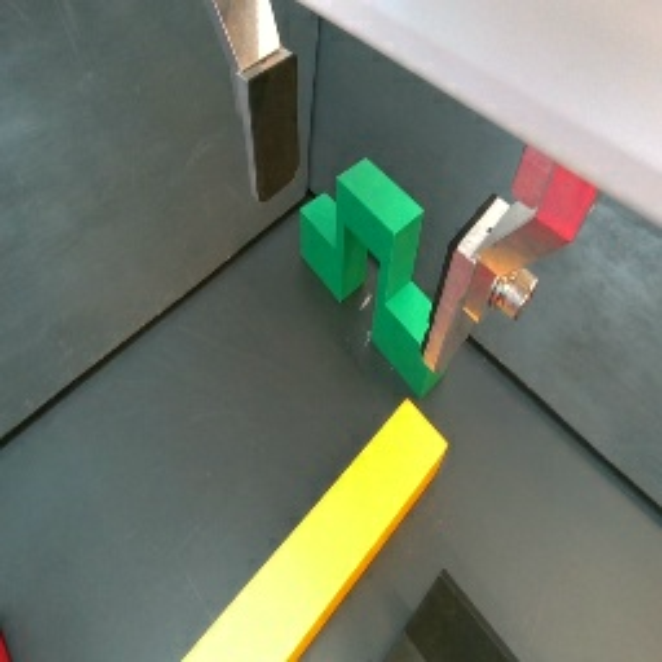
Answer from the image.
Question: Determine the additional camera distance of the spot at pixel (327, 133) over the spot at pixel (627, 215).
Answer: Approx. 0.163 meters

Question: For this image, is the camera closer to the spot at pixel (125, 378) or not, when compared with the spot at pixel (521, 500)?
Answer: No

Question: Pick the farther one: the spot at pixel (298, 531) or the spot at pixel (213, 368).
Answer: The spot at pixel (213, 368)

Question: Say the depth of the spot at pixel (435, 640).
Answer: Approx. 0.235 meters

